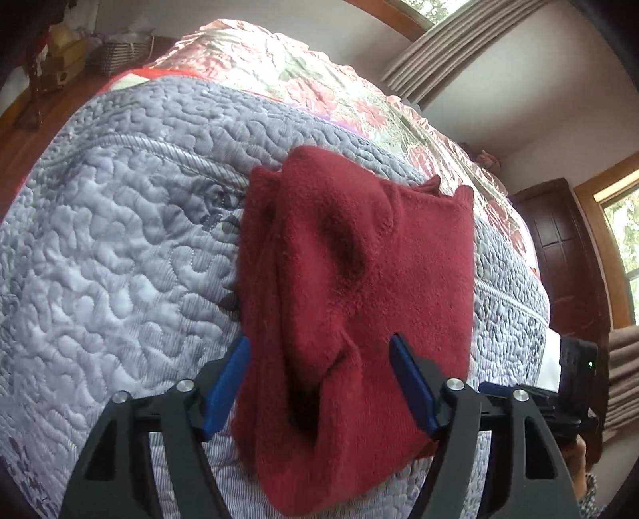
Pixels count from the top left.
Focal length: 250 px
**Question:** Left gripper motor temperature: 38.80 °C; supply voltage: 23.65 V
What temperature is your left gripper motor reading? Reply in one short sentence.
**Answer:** My left gripper motor is reading 38.80 °C.

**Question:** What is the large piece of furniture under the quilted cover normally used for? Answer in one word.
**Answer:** Sleeping

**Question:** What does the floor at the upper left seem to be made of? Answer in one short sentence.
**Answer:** The floor seems to be made of wood.

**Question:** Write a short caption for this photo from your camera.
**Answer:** Red garment folded on a bed

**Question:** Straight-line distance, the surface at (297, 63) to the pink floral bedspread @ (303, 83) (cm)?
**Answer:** 15 cm

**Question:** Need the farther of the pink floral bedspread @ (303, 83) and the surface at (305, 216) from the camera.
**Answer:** the pink floral bedspread @ (303, 83)

